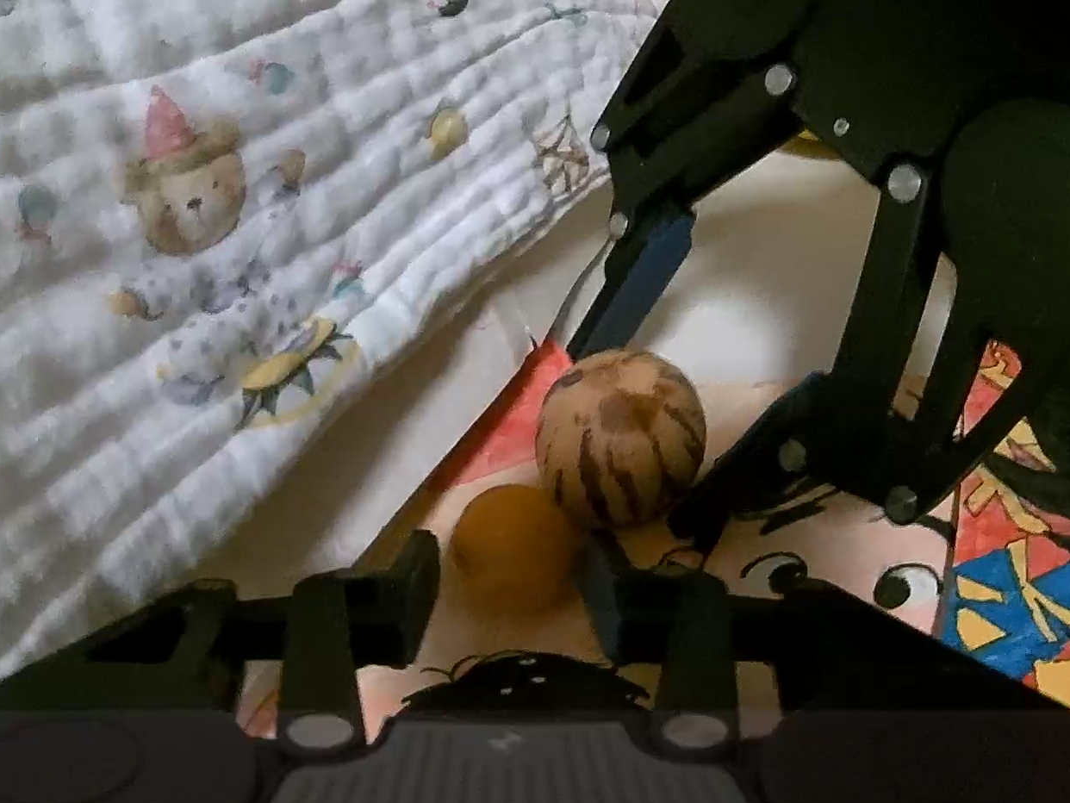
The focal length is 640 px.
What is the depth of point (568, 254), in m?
0.235
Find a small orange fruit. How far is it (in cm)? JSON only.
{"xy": [515, 557], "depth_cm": 16.0}
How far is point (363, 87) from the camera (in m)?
0.149
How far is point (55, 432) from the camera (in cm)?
8.2
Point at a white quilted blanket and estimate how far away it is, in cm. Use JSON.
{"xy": [140, 156], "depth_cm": 10.4}
